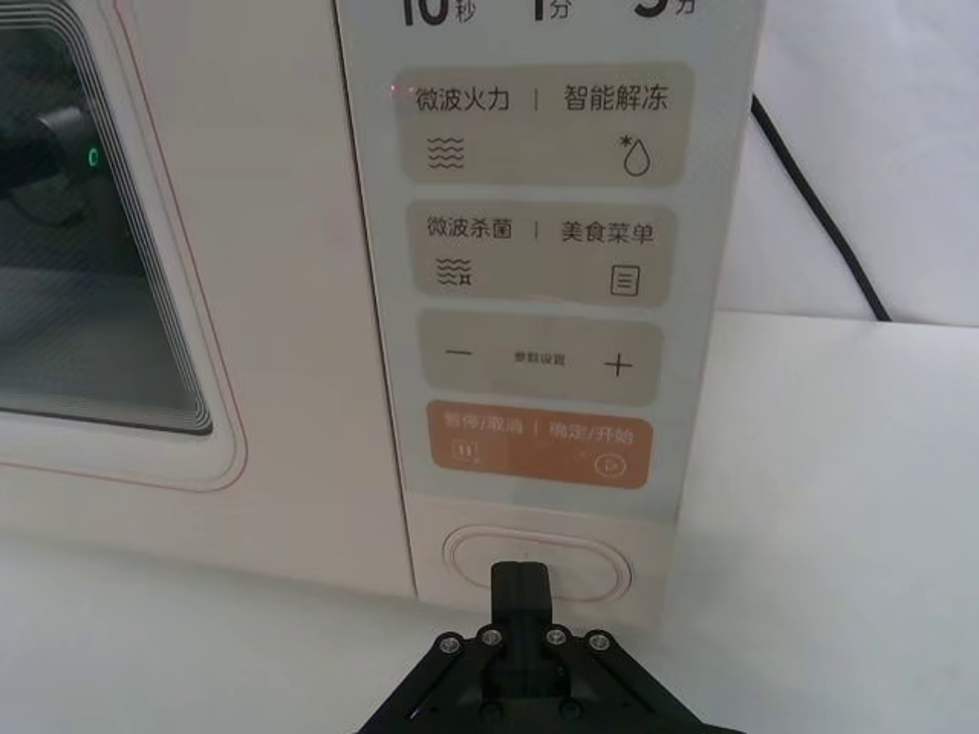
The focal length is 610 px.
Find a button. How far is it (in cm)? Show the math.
Pixel: (589, 572)
Endpoints: (443, 549), (631, 578)
Span in pixels = √((631 - 443)² + (578 - 549)²) = 190 px
Actual span ≈ 5.8 cm
Depth = focal length · actual span / span in pixels = 610 · 5.8 / 190 = 18.6 cm
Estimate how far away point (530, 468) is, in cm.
16.5
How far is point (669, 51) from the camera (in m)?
0.109
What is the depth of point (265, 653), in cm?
21.1
